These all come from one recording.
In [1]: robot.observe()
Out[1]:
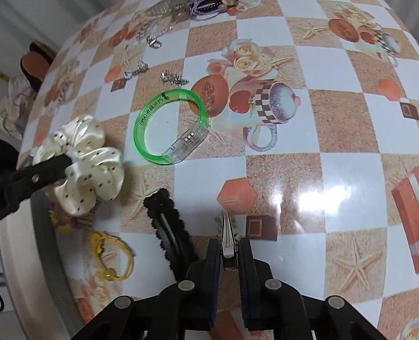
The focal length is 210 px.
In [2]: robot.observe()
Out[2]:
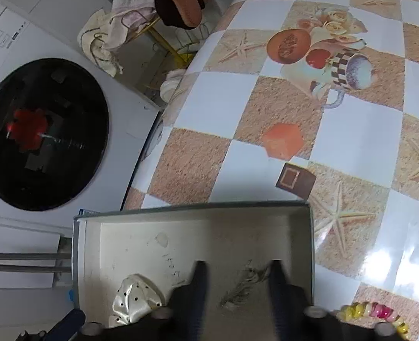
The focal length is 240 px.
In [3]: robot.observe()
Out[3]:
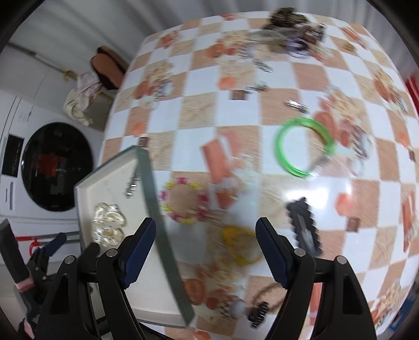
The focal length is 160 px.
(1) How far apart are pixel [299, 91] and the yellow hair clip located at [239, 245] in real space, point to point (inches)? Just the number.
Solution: 9.2
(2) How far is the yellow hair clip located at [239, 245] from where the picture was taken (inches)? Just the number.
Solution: 7.3
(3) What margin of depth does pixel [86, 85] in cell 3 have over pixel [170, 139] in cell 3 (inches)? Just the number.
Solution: 11.8
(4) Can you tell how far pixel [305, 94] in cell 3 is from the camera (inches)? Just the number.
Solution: 7.0
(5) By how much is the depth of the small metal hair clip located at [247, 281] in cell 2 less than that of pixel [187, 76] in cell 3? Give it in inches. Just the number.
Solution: 4.4
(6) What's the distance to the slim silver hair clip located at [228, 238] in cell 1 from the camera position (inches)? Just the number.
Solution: 5.0
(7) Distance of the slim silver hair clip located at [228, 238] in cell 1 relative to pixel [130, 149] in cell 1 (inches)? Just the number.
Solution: 5.6
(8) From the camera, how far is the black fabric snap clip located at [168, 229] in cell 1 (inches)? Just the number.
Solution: 6.6
